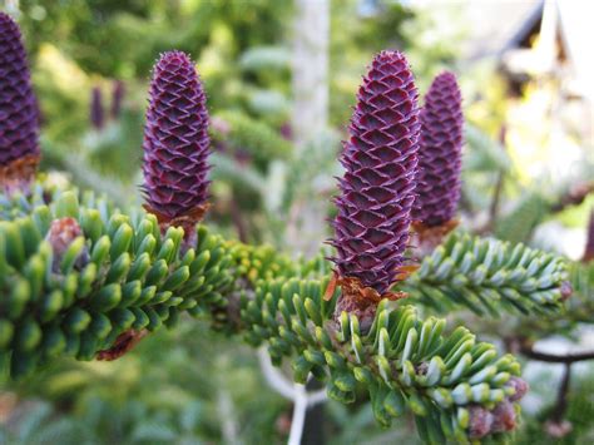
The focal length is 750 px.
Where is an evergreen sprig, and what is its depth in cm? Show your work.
Location: (490, 277)
Edge pixels: (412, 275), (563, 282)
Size in pixels = sqrt((563 - 412)**2 + (282 - 275)**2) = 151 px
Real size ~ 4.0 cm
Depth = focal length * real size / size in pixels = 750 * 4.0 / 151 = 19.9 cm
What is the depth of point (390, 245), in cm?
16.3
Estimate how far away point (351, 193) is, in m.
0.163
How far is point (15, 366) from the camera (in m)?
0.139
